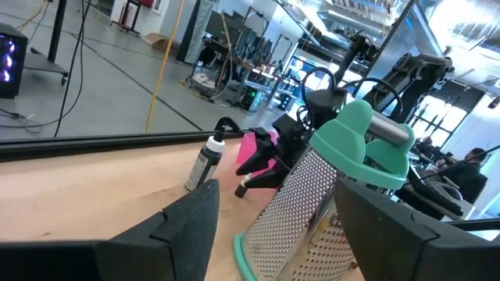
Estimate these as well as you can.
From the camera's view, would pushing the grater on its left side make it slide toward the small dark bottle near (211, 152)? no
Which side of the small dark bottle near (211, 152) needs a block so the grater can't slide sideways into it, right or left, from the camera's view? right
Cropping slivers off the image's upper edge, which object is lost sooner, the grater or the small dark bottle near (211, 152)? the small dark bottle
